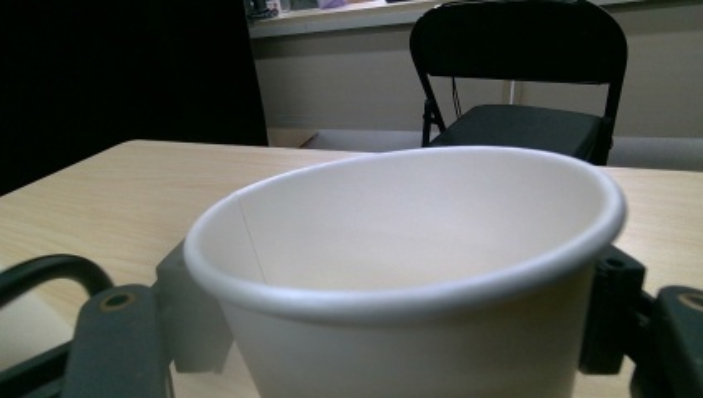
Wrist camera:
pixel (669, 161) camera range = 45.4 inches
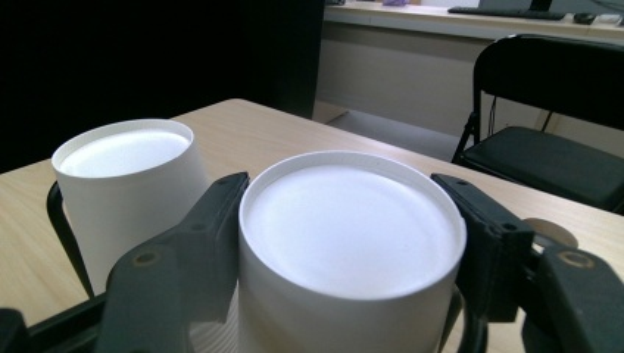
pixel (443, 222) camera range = 3.2 inches
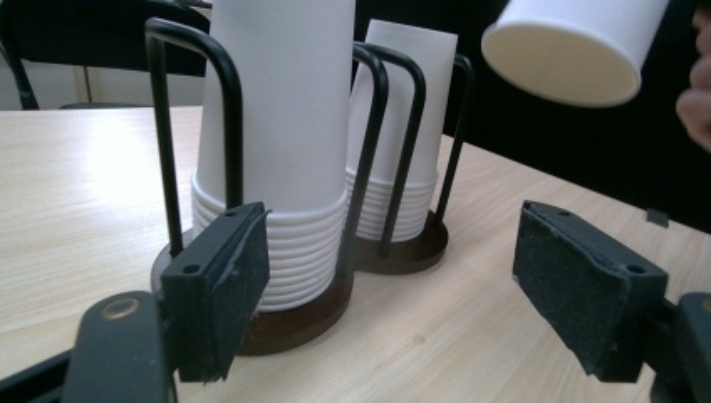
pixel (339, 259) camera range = 8.0 inches
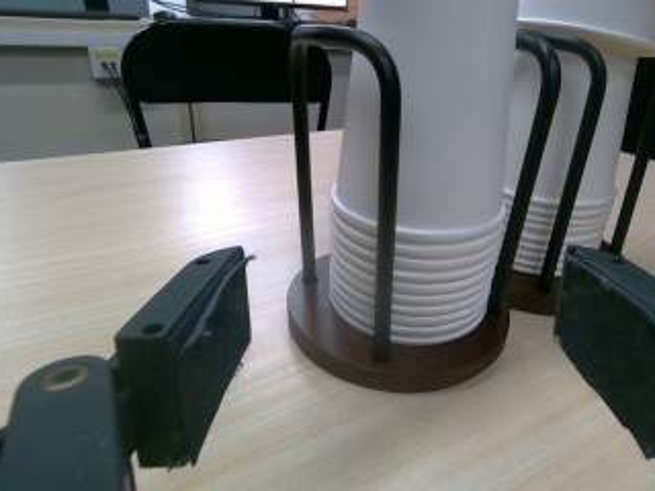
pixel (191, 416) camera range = 2.8 inches
